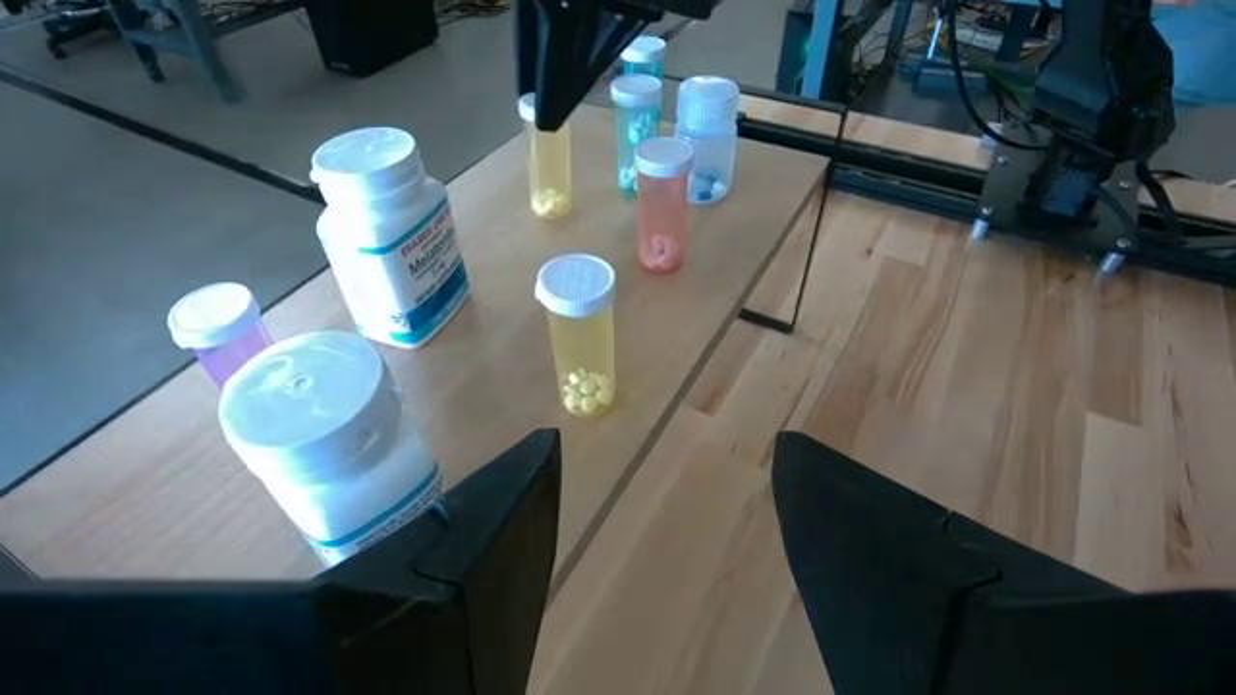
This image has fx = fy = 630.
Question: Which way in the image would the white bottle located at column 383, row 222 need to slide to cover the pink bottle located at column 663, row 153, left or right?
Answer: right

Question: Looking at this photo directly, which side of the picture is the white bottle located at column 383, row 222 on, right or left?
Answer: left

